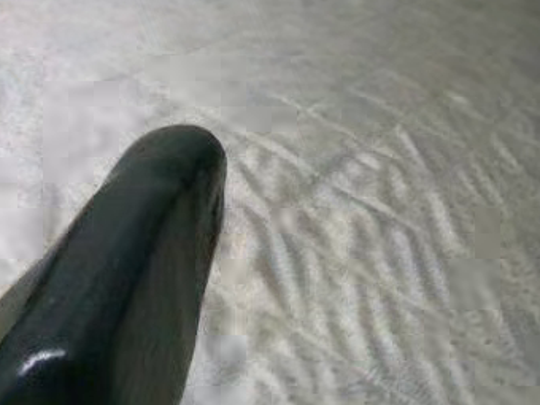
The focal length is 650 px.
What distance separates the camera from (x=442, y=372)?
1.795 ft

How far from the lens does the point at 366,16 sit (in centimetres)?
108.4

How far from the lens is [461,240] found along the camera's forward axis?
0.677 metres

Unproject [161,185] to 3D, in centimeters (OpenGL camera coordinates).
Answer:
(-1.3, 0.2, -8.3)

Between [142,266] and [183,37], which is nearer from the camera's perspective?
[142,266]

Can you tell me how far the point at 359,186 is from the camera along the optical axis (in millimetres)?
721

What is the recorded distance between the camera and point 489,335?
58.4 centimetres

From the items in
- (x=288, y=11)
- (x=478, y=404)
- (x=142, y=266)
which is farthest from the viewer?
(x=288, y=11)

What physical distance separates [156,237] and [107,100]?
72.9cm

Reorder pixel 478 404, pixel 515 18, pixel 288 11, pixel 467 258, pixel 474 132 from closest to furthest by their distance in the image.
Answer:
pixel 478 404
pixel 467 258
pixel 474 132
pixel 288 11
pixel 515 18

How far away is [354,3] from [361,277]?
0.659 metres

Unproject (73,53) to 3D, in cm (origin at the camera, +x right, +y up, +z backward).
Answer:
(-24.6, 19.0, -84.1)

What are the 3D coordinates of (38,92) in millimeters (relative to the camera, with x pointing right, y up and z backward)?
(-261, 127, -768)

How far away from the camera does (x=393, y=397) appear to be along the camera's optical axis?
0.524 meters

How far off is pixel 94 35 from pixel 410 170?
1.505 feet

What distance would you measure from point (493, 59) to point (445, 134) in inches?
11.66

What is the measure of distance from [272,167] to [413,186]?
0.163m

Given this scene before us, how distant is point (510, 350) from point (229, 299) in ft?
0.829

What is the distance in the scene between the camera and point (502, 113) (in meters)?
0.905

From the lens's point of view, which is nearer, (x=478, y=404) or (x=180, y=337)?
(x=180, y=337)

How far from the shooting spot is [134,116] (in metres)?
0.759

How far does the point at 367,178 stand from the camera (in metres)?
0.733
